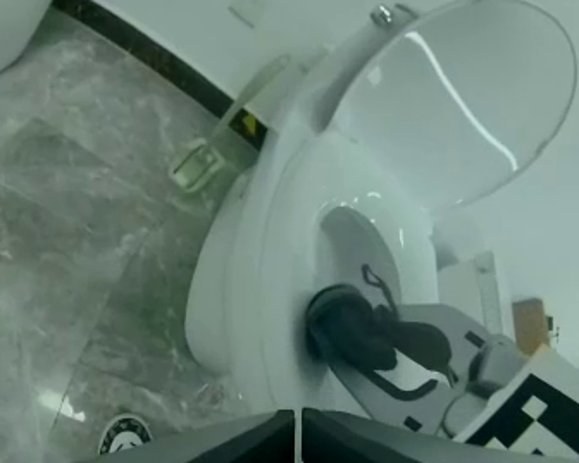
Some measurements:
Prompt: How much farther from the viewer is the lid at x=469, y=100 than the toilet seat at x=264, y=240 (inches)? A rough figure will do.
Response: 5

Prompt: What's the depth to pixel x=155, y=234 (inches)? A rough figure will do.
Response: 22

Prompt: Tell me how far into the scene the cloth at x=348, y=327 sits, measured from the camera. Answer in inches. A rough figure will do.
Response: 7

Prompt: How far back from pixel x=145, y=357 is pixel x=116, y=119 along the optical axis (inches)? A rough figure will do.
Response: 7

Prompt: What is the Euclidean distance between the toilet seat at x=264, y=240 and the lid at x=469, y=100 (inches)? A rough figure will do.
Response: 16

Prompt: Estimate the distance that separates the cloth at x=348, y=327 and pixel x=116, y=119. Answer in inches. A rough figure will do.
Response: 30

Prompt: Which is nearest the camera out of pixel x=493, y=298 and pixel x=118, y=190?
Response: pixel x=118, y=190

